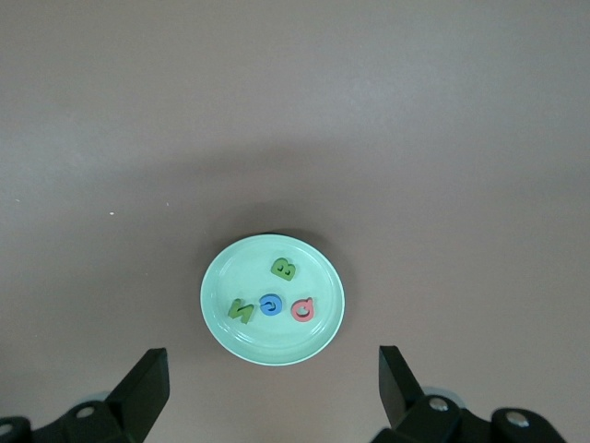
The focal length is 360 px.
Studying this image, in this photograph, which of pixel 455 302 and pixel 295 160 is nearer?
pixel 295 160

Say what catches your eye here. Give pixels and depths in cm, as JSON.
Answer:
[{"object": "mint plate", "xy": [221, 317], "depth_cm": 51.4}]

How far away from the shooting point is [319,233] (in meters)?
0.49

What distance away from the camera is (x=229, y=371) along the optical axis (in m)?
0.55

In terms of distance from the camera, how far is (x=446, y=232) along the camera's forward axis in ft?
1.56

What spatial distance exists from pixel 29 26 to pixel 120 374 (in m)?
0.50

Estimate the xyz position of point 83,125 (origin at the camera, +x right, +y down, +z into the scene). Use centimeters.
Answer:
(-28.0, -12.7, 46.3)

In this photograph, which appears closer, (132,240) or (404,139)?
(404,139)

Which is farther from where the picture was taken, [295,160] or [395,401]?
[295,160]

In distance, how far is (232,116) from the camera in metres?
0.45

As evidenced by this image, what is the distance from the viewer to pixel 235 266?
0.50m

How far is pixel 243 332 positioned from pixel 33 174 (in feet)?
1.20

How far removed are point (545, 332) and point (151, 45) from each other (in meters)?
0.66

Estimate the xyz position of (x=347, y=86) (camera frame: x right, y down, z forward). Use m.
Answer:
(0.061, -0.167, 0.436)

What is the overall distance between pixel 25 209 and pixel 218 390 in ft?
1.28

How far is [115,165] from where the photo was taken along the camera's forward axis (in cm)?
47.5

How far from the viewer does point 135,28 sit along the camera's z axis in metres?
0.43

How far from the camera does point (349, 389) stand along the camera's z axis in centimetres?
54.7
